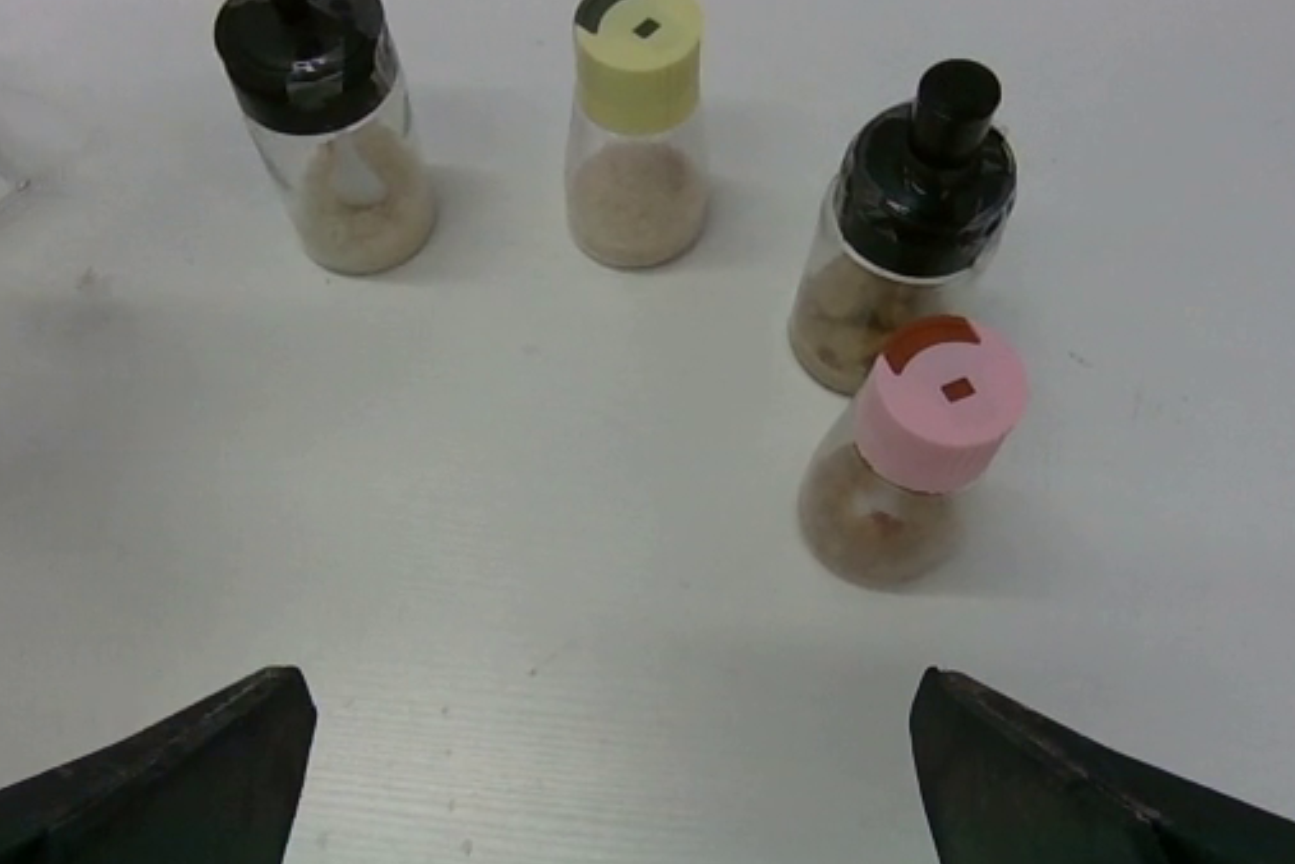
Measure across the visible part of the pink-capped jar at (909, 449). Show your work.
Real span: about 4.5 cm
Opposite edges: (843, 416), (971, 480)
Span in pixels = sqrt((971 - 843)^2 + (480 - 416)^2) = 143 px
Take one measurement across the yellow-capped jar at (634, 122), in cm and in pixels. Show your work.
Real span: about 4.9 cm
Opposite edges: (573, 122), (701, 122)
Span in pixels = 701 - 573 = 128 px
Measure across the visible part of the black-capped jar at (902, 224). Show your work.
Real span: about 5.9 cm
Opposite edges: (828, 187), (984, 265)
Span in pixels = sqrt((984 - 828)^2 + (265 - 187)^2) = 174 px
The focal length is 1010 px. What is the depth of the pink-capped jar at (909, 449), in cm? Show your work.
Depth = focal length * real span / span in pixels = 1010 * 4.5 / 143 = 31.8 cm
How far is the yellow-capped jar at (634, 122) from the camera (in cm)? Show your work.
Depth = focal length * real span / span in pixels = 1010 * 4.9 / 128 = 38.7 cm
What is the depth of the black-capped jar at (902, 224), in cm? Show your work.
Depth = focal length * real span / span in pixels = 1010 * 5.9 / 174 = 34.2 cm
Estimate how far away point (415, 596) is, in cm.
39.1
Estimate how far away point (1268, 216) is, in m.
0.449
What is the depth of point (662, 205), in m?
0.413
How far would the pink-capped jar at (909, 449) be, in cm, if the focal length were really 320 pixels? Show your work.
Depth = focal length * real span / span in pixels = 320 * 4.5 / 143 = 10.1 cm
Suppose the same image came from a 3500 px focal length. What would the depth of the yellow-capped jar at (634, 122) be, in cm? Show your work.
Depth = focal length * real span / span in pixels = 3500 * 4.9 / 128 = 134.0 cm
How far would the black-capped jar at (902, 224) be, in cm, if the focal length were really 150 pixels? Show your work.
Depth = focal length * real span / span in pixels = 150 * 5.9 / 174 = 5.1 cm
